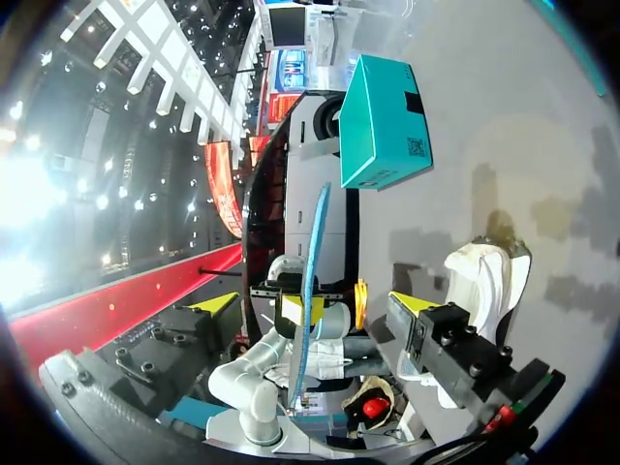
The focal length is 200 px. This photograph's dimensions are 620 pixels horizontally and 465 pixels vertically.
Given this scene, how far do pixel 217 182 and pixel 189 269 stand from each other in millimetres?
3249

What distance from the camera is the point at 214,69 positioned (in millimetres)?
6032

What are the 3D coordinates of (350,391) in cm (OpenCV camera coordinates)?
(62.0, 293.2, 264.4)

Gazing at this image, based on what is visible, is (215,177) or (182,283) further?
(215,177)

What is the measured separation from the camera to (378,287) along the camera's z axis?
2.389 feet

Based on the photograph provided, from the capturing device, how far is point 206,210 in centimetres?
711.5

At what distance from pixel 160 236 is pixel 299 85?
7.09m

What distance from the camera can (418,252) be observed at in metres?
0.45

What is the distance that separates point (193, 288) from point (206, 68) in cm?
841.5

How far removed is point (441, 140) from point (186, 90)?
8013 mm

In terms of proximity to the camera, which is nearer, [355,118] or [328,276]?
[355,118]

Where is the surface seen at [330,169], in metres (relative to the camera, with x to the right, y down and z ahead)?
(0.219, -0.731, 2.698)

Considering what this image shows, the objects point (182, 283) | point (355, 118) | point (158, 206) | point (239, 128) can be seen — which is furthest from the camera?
point (239, 128)

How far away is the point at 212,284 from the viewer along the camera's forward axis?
6814 millimetres

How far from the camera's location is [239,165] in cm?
715.0

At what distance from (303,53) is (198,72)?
4.06 m

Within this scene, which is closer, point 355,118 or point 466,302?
point 466,302

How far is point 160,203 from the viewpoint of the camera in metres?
5.05

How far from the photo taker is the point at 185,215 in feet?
20.09

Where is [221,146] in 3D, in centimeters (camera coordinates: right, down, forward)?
(-345.9, -284.5, 671.8)

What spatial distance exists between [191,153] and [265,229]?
18.856 ft

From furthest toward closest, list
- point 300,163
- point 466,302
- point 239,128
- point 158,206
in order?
point 239,128 > point 158,206 > point 300,163 > point 466,302

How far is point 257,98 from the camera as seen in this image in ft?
23.42
